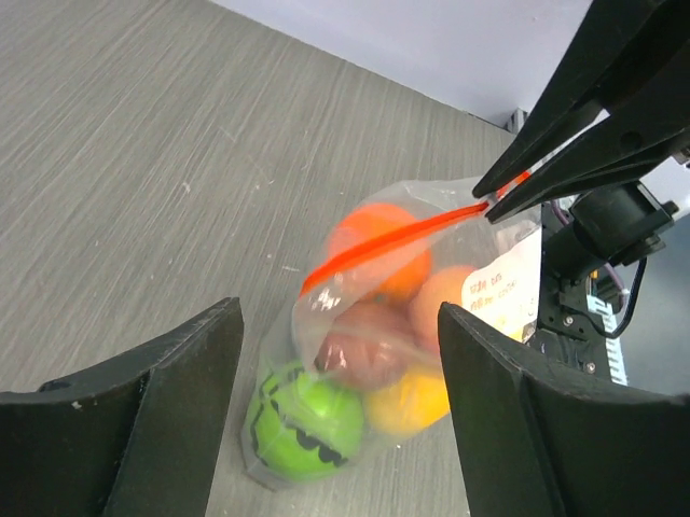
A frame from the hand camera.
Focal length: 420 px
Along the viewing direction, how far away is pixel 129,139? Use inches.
17.3
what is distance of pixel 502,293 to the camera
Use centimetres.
25.2
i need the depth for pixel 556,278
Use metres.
0.507
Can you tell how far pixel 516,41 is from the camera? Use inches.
24.3
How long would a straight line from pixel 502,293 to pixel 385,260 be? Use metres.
0.078
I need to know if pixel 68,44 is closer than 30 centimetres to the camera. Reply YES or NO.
NO
